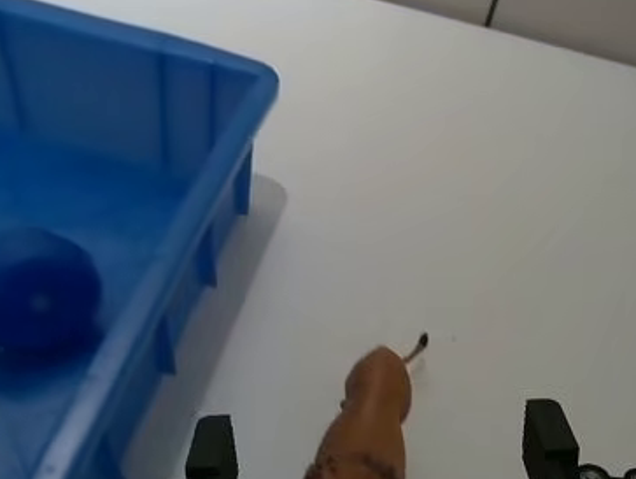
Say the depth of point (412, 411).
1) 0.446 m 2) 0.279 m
2
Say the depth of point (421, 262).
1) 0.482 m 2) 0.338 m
2
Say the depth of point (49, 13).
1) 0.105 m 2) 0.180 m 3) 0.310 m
3
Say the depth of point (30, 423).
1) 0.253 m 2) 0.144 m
1
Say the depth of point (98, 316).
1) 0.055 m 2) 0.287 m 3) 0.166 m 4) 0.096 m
2
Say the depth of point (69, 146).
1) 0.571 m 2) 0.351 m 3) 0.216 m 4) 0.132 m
2
